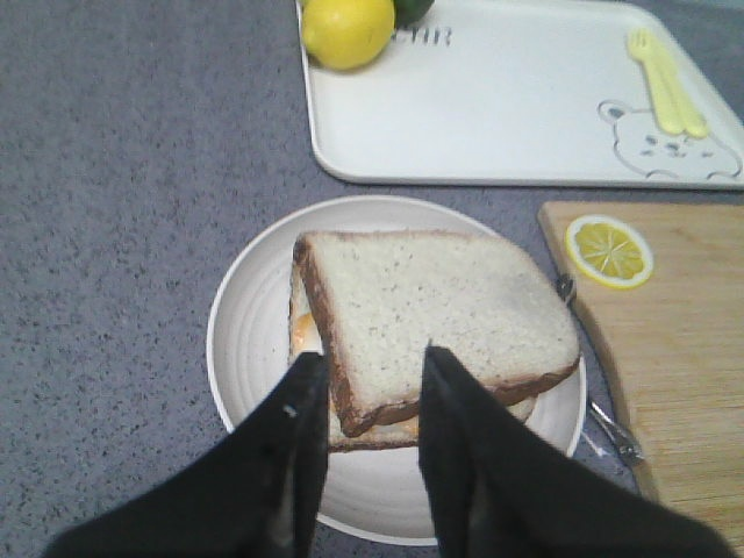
### Starting at the lemon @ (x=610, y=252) in the picture, which direction, right or left, leads horizontally to the sandwich?
a) right
b) left
b)

### In standard pixel coordinates, does the lemon have a larger x-coordinate than the sandwich?
a) yes
b) no
a)

